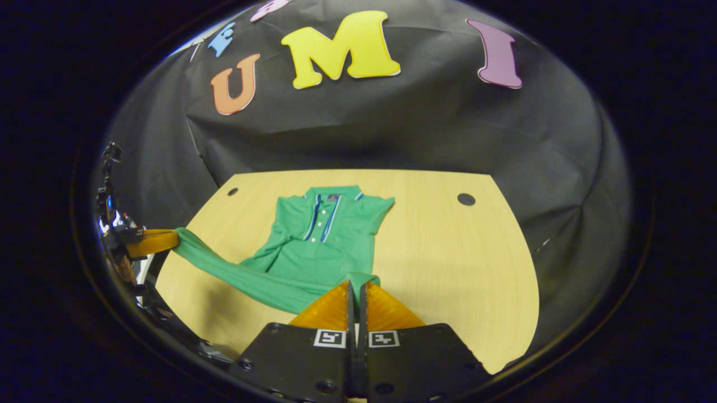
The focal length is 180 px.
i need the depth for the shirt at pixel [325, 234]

40.8 centimeters

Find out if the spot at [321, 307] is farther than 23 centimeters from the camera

No

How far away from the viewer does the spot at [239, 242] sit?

42.3 centimeters

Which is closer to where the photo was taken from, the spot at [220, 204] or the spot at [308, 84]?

The spot at [308, 84]

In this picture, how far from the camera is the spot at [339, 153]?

62.6 centimeters

